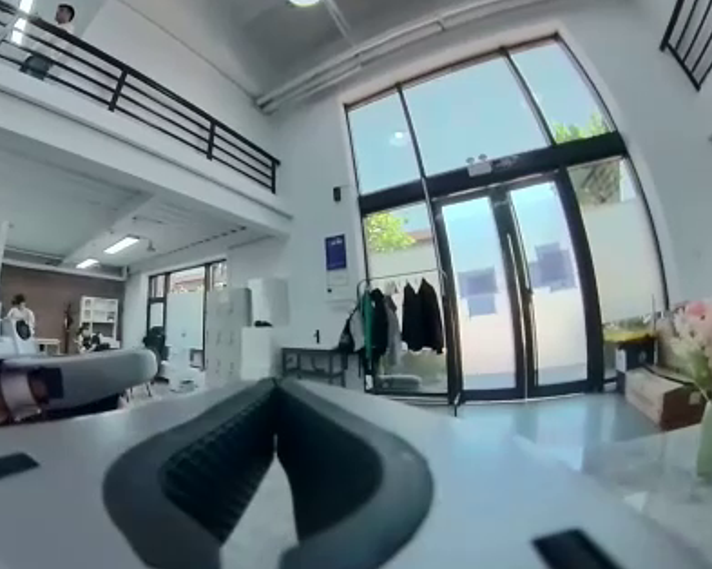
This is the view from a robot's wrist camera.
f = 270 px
Which one is more distant from the lens: the point at column 303, row 209 or the point at column 113, row 330? Answer in JSON. -> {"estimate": "point at column 113, row 330"}
Which one is more distant from the lens: the point at column 410, row 171 or the point at column 191, row 254? Answer in JSON. -> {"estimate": "point at column 191, row 254"}
Which one is more distant from the lens: the point at column 399, row 374 or the point at column 278, row 135? Answer in JSON. -> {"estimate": "point at column 278, row 135"}
How far away from the viewer does the point at column 341, row 156 sit in metres? Roughly is fine. Answer in JSON. -> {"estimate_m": 3.5}
how far apart the point at column 410, row 171 and the point at column 399, row 374
[metres] Roughly is fine. Answer in JSON. -> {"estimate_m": 2.6}
